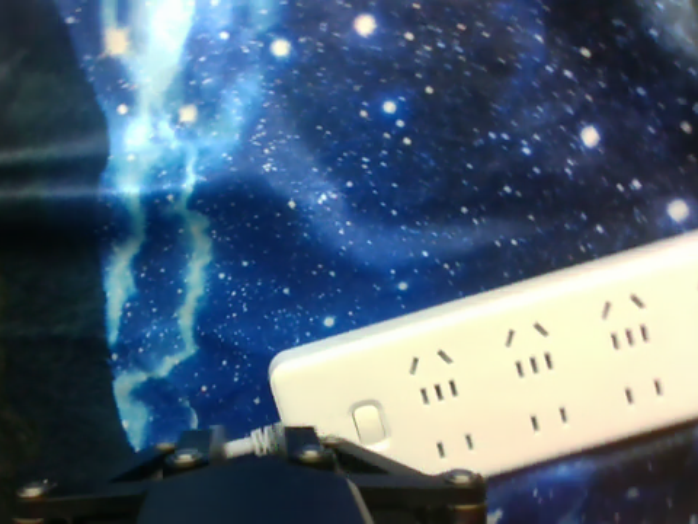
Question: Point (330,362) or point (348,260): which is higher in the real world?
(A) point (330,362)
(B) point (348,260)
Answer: A

